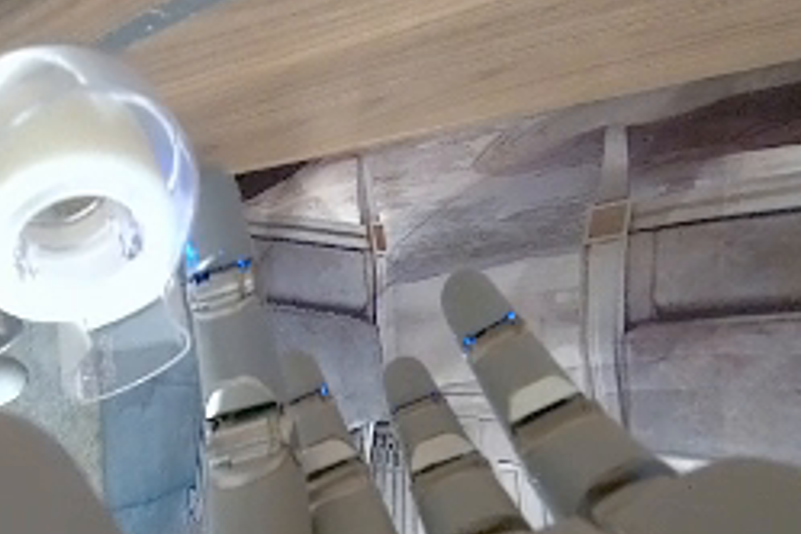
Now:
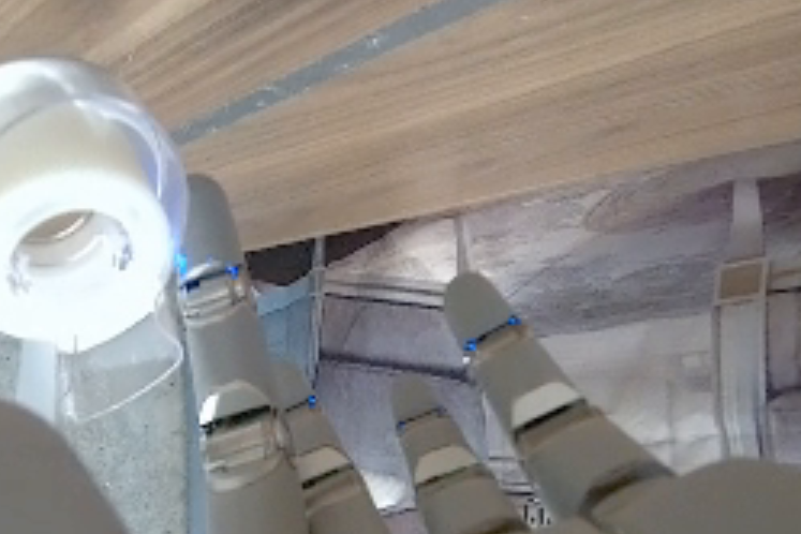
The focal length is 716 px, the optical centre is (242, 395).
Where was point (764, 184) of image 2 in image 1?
[631, 131]
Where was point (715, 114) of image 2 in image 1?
[583, 58]
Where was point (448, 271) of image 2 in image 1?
[351, 212]
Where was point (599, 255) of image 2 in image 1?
[486, 197]
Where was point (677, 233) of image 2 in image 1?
[555, 176]
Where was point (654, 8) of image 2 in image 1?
out of view
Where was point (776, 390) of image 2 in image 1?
[633, 323]
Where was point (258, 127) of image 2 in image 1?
[151, 54]
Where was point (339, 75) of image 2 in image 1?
[224, 2]
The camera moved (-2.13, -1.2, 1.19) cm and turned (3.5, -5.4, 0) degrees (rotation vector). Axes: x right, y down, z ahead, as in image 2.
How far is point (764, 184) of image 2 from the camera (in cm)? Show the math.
In image 1: (631, 131)
Lens distortion: small, but non-square pixels can throw off triangulation
Depth by eye ≈ 42.0 cm
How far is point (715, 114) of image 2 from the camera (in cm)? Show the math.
In image 1: (583, 58)
Lens distortion: small, but non-square pixels can throw off triangulation
Depth by eye ≈ 36.6 cm
